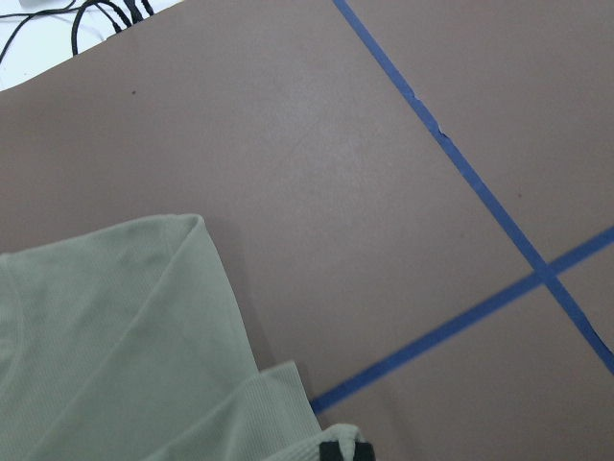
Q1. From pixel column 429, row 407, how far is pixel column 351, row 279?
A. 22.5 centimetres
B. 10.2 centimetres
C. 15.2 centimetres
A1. B

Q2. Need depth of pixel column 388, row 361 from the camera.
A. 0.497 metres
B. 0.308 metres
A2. B

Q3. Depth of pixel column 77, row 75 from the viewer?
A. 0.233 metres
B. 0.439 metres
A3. B

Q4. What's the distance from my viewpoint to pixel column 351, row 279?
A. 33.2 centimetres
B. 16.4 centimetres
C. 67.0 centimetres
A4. A

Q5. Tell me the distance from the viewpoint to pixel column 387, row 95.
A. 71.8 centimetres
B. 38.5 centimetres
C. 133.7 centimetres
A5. B

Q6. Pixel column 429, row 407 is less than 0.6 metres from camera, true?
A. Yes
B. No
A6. A

